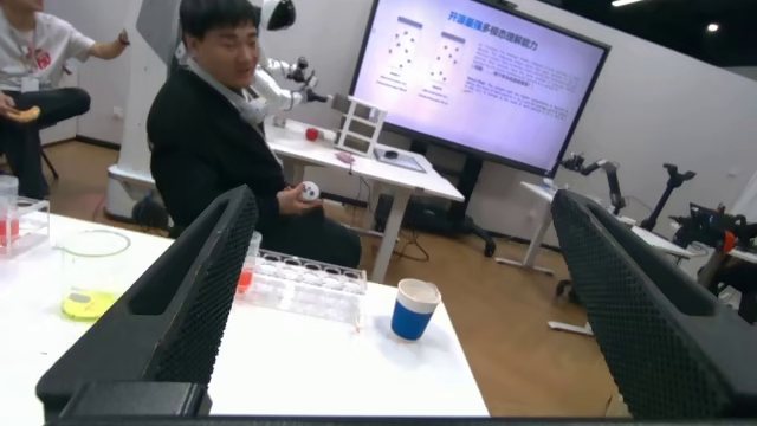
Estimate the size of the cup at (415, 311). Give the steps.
Physical size ≈ 10.6 cm
Opposite edges: (410, 340), (422, 281)
Size in pixels = √((422 − 410)² + (340 − 281)²) = 60 px
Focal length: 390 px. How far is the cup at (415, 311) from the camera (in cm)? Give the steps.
Distance from the camera = focal length × physical size / size in pixels = 390 × 10.6 / 60 = 68.9 cm
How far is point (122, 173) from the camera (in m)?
2.172
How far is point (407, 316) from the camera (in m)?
0.659
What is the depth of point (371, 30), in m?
2.926
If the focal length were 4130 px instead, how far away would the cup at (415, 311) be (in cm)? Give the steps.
Distance from the camera = focal length × physical size / size in pixels = 4130 × 10.6 / 60 = 729.6 cm
